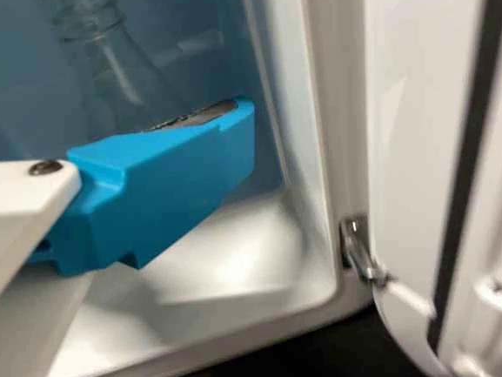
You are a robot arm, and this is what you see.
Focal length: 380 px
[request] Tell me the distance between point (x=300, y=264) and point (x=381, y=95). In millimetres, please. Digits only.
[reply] 116
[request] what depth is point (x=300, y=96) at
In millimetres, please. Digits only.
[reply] 137
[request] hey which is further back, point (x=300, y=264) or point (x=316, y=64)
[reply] point (x=300, y=264)
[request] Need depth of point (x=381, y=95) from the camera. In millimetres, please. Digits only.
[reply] 107
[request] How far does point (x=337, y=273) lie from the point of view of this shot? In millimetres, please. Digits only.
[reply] 177
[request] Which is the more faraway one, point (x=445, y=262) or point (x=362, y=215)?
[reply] point (x=362, y=215)
